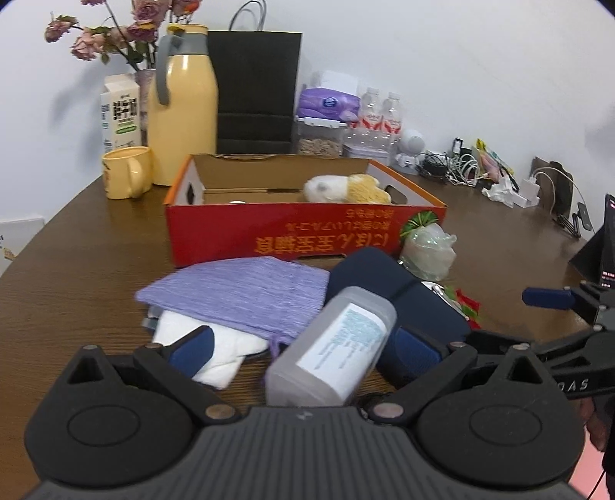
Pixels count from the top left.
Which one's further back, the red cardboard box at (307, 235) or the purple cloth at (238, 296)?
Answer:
That would be the red cardboard box.
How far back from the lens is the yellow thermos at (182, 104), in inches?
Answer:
Roughly 16 inches from the viewpoint.
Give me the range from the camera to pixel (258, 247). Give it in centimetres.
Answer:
Approximately 29 centimetres.
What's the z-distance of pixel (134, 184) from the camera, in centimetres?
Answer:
That's 39 centimetres.
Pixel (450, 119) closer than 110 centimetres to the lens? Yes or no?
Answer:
yes
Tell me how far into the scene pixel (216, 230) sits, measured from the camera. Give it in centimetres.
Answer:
Its depth is about 27 centimetres.
